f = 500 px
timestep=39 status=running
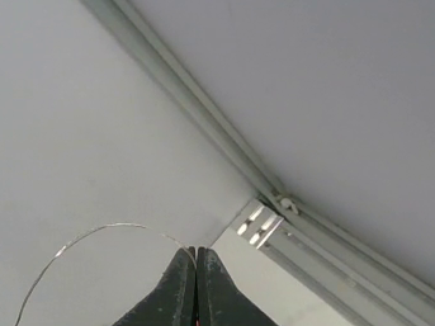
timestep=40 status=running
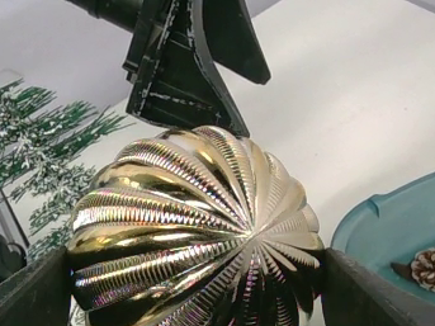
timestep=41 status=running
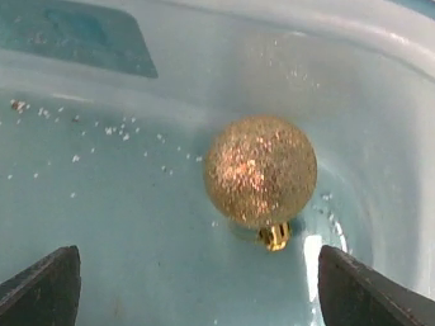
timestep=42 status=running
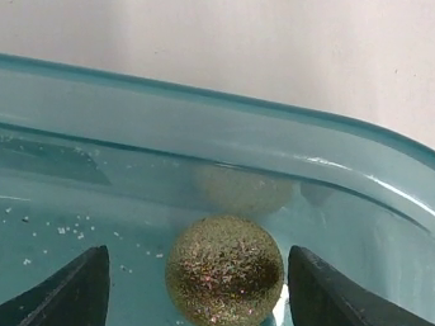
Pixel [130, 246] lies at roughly 17.5 centimeters from the camera.
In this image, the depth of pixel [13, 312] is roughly 9.3 centimeters.
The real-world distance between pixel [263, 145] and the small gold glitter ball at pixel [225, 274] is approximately 5.5 centimeters.
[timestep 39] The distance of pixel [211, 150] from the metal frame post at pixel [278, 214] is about 14.4 centimeters.
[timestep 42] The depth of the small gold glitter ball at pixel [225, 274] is 14.3 centimeters.
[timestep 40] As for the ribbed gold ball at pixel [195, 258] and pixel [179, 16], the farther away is pixel [179, 16].
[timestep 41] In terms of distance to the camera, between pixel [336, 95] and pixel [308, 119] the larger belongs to pixel [308, 119].
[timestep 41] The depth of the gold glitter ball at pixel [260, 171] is 15.7 centimeters.
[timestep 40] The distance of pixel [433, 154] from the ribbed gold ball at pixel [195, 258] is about 57.8 centimeters.
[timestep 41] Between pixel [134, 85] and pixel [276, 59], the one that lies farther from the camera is pixel [134, 85].
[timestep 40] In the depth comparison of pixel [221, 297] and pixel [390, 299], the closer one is pixel [390, 299].
